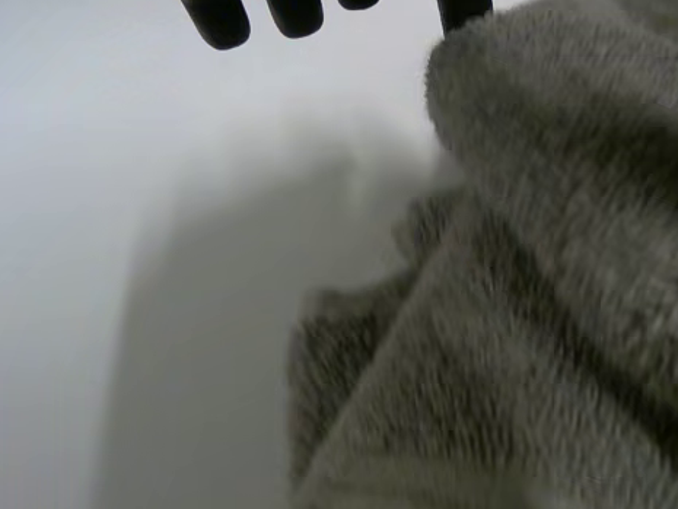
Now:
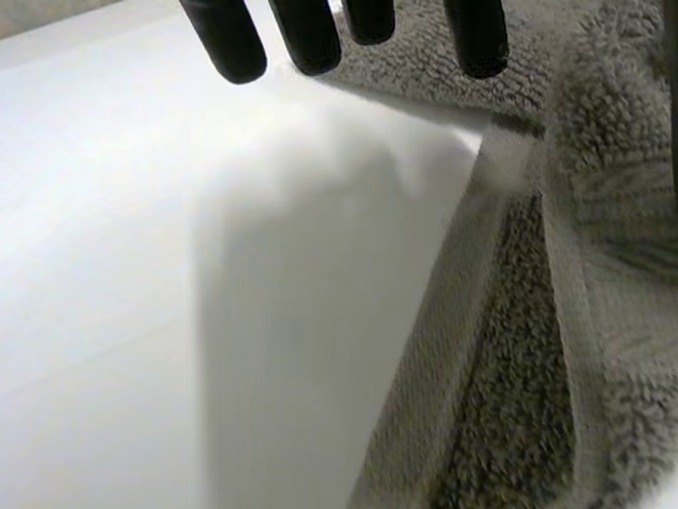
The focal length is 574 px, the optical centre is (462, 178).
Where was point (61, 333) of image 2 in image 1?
out of view
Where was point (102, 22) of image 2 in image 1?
out of view
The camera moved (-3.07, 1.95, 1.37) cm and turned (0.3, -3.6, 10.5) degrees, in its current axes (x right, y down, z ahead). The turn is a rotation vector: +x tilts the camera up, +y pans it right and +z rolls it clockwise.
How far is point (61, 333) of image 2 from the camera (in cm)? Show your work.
In image 1: out of view, so can't triangulate
Estimated depth ≈ 20.9 cm
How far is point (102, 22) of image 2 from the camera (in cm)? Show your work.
In image 1: out of view, so can't triangulate
Estimated depth ≈ 52.3 cm
